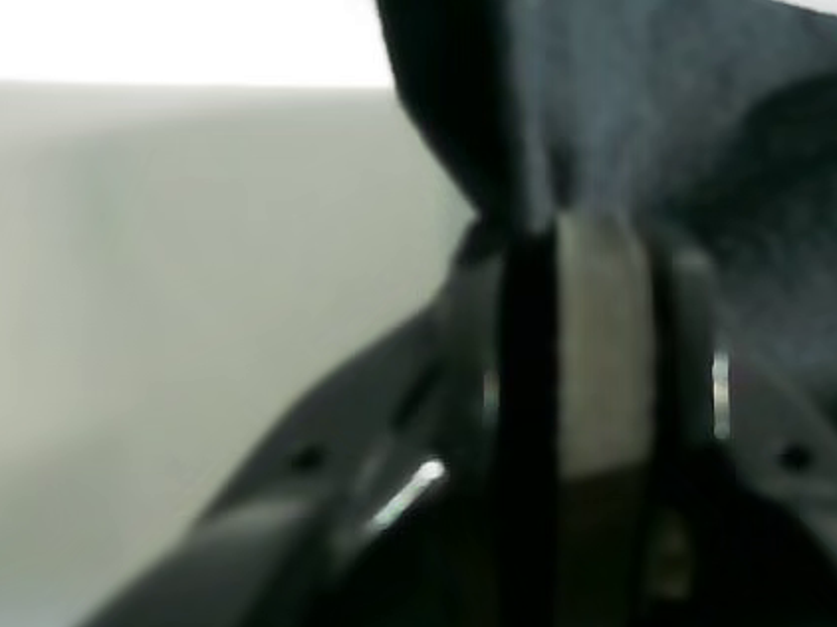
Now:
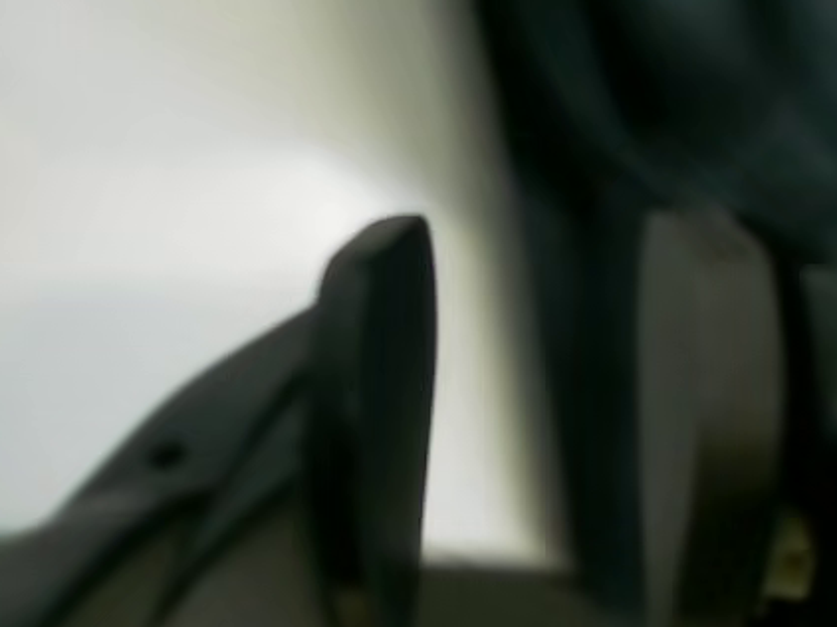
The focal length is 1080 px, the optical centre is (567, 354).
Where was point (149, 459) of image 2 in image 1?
on the gripper
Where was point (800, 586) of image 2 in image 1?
on the gripper
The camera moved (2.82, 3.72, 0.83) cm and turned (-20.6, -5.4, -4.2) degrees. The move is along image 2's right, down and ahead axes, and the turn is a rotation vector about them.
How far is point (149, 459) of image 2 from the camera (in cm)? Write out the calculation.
Match in image 1: it moves with the camera, so can't triangulate
Depth by eye ≈ 8.6 cm
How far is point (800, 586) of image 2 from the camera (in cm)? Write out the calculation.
Match in image 1: it moves with the camera, so can't triangulate
Depth by eye ≈ 9.2 cm
